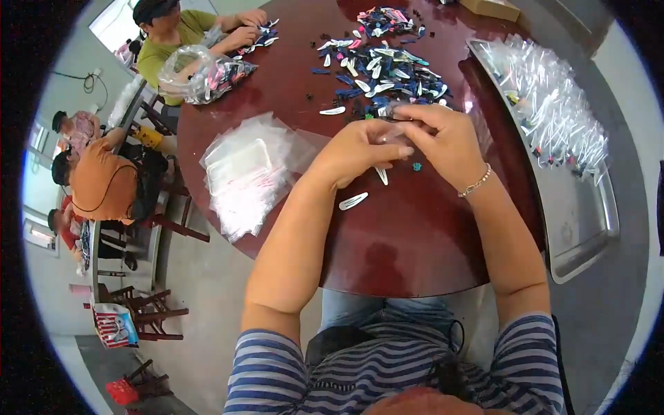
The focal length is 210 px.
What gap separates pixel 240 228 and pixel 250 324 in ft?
0.55

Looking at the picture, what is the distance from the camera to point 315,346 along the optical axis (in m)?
0.43

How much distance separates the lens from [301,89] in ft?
1.34

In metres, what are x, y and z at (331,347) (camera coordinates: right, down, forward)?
(-0.045, 0.326, 0.421)

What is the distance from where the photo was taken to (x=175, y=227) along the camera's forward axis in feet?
4.31

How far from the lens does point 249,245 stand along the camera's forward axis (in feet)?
1.09

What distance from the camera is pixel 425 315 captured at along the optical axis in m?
0.43

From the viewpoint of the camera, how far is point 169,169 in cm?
124.0

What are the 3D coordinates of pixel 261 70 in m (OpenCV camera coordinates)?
(-0.244, -0.377, 0.455)

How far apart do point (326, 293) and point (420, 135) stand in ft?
1.51

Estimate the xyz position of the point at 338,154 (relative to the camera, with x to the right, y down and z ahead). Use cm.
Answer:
(-1.4, -6.2, 24.4)

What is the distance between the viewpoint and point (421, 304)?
1.467ft

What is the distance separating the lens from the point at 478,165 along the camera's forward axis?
20.5 cm

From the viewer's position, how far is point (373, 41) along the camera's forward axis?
418 millimetres
